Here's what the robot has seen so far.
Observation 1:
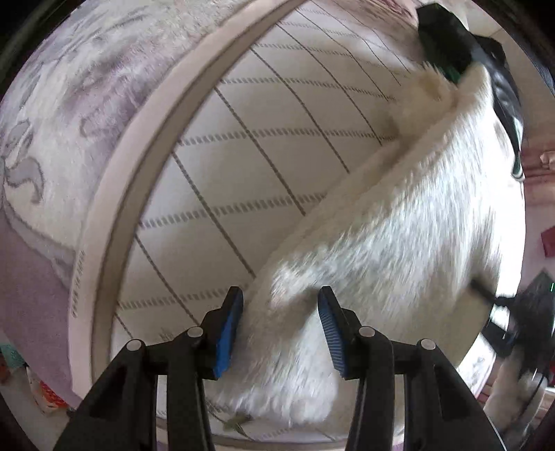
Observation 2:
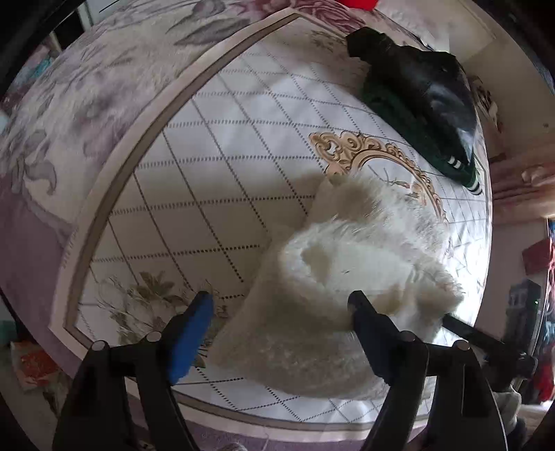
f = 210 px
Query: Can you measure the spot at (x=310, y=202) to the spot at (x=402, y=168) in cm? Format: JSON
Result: {"result_cm": 20.4}
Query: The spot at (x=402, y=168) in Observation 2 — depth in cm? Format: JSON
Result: {"result_cm": 32.0}
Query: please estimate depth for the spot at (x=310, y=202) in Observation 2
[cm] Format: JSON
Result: {"result_cm": 26.5}
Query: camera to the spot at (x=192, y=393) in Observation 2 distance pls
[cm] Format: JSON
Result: {"result_cm": 19.2}
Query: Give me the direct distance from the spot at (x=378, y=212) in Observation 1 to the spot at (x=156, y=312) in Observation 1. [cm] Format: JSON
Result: {"result_cm": 16.6}
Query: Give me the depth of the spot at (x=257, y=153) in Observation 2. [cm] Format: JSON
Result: {"result_cm": 25.3}
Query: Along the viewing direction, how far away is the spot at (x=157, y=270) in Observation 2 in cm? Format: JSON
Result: {"result_cm": 20.7}
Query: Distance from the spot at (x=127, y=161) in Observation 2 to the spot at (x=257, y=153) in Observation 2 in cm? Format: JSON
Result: {"result_cm": 17.1}
